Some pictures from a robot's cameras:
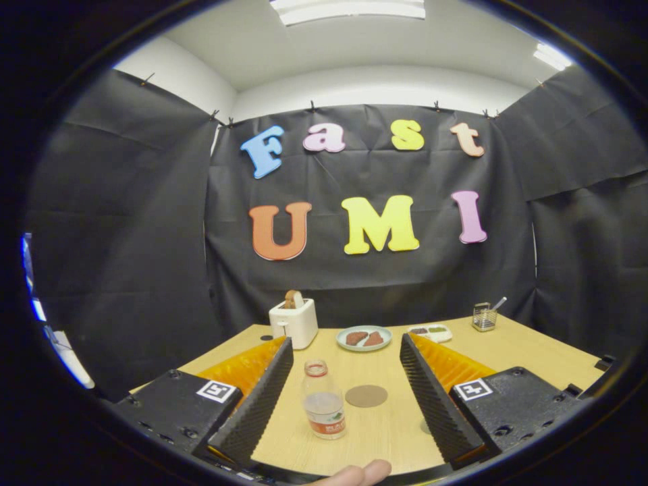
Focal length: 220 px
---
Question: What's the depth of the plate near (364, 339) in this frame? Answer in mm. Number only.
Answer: 662

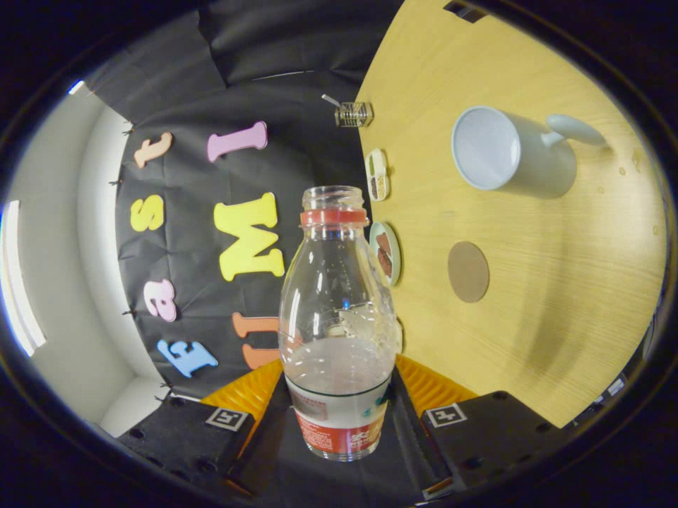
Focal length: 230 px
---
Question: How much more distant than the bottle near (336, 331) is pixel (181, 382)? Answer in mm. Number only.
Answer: 845

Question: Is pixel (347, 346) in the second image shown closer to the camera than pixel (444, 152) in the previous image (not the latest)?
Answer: yes

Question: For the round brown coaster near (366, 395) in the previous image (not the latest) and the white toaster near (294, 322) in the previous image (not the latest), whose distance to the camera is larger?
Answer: white toaster

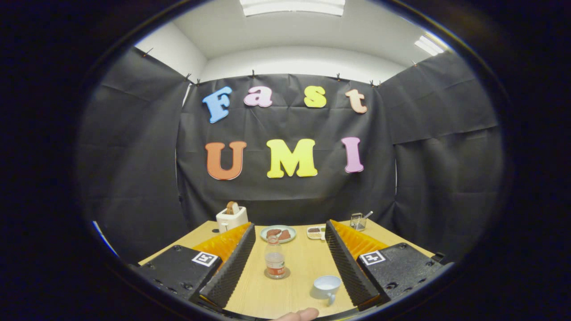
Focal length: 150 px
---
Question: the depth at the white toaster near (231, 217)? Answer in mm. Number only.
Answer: 640

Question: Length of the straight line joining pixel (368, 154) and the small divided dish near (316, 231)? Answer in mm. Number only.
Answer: 788

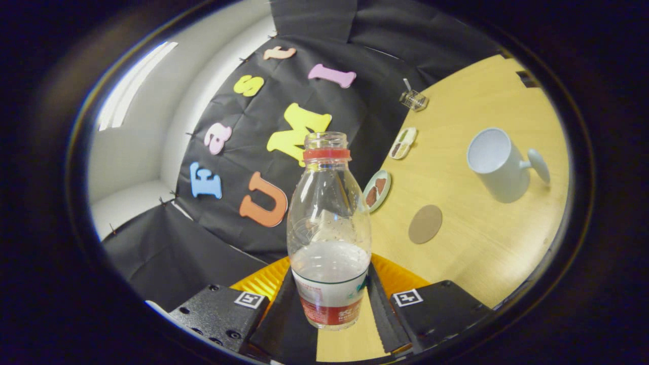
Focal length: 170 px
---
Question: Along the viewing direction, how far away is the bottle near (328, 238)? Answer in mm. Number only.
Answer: 95

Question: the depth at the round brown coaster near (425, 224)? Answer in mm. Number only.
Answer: 309

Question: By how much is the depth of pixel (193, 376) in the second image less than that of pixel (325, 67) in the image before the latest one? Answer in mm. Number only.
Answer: 228

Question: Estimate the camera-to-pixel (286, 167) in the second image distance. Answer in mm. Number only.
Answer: 824

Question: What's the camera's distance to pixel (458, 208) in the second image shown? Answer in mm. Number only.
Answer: 307

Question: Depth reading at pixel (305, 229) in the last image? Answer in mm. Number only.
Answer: 97

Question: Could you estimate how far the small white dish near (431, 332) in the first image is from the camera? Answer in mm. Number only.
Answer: 660

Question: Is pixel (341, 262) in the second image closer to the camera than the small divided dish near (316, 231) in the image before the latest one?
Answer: yes

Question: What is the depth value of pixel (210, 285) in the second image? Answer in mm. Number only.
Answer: 880

